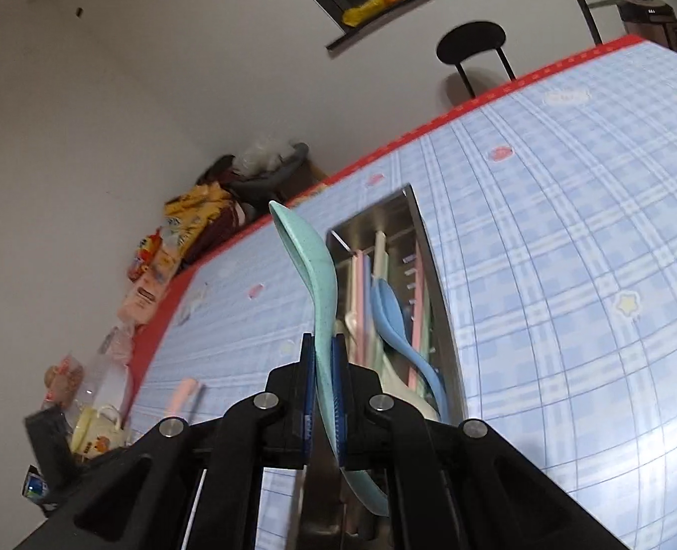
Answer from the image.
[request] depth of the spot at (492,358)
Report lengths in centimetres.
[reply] 16.3 cm
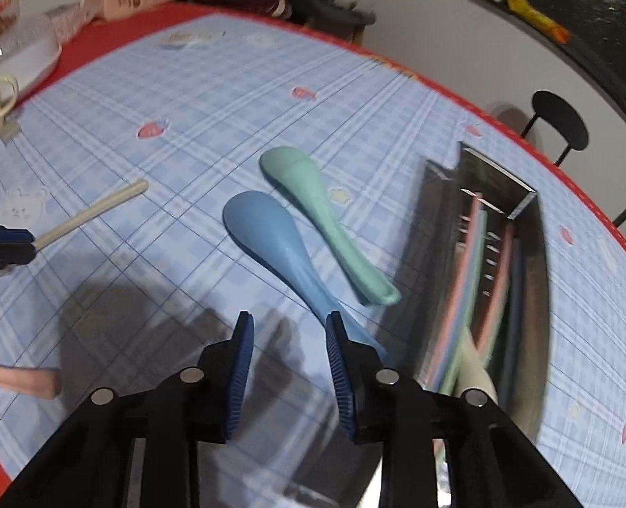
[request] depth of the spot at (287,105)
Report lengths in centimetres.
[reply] 27.3 cm
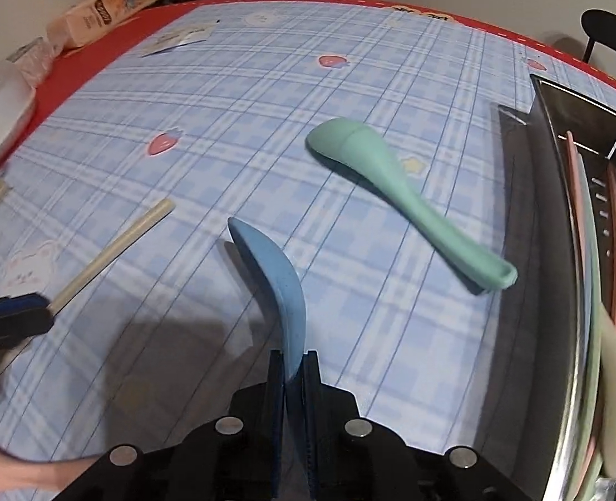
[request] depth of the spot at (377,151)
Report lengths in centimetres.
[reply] 17.7 cm
